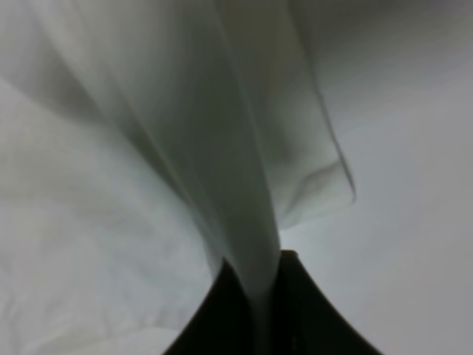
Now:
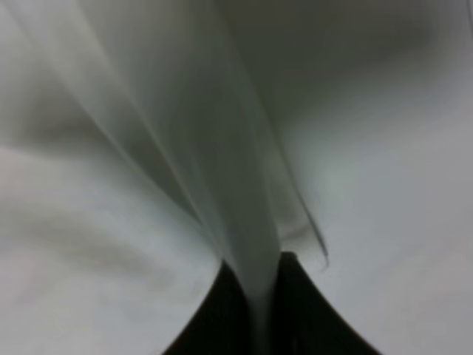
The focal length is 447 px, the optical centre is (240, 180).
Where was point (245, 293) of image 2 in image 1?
on the gripper
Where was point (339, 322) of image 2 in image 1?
on the gripper
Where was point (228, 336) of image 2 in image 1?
on the gripper
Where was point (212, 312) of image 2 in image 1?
on the gripper
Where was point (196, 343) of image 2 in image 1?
on the gripper
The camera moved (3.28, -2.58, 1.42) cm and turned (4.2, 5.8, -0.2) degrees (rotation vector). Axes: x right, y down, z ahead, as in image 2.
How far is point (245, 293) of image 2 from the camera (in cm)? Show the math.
In image 1: it moves with the camera, so can't triangulate
Depth ≈ 10.5 cm
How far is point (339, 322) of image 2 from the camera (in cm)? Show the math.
In image 1: it moves with the camera, so can't triangulate
Depth ≈ 8.8 cm
